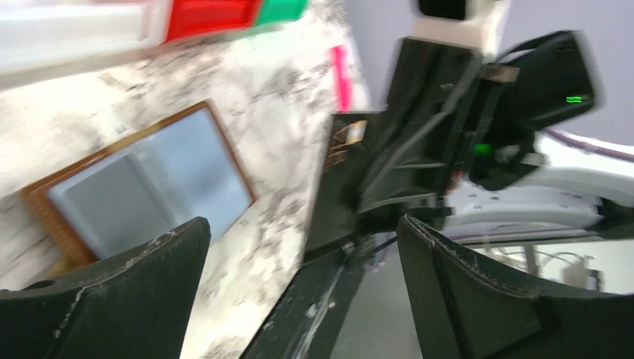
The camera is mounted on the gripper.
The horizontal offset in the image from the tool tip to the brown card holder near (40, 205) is 131 millimetres left.
